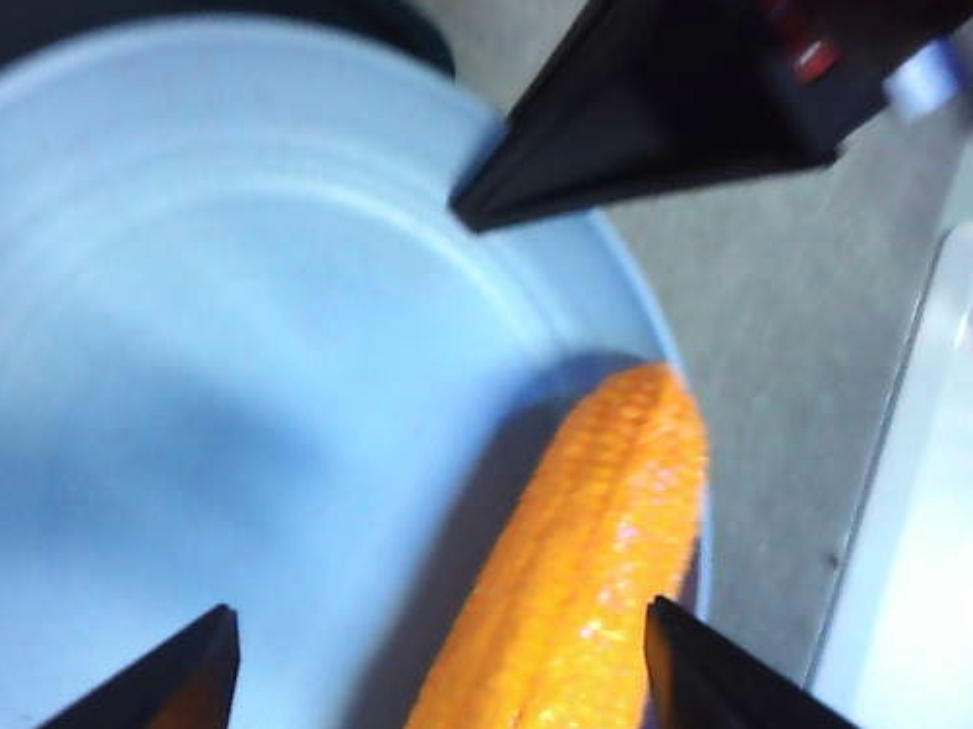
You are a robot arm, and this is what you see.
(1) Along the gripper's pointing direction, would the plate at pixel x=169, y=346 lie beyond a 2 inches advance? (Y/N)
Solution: Y
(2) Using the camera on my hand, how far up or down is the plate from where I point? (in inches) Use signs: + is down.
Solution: -0.4
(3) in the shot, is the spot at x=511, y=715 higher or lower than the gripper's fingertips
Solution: lower
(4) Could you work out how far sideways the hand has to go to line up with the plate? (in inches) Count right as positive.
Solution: -2.7
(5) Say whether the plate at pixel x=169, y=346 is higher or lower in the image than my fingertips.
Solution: higher
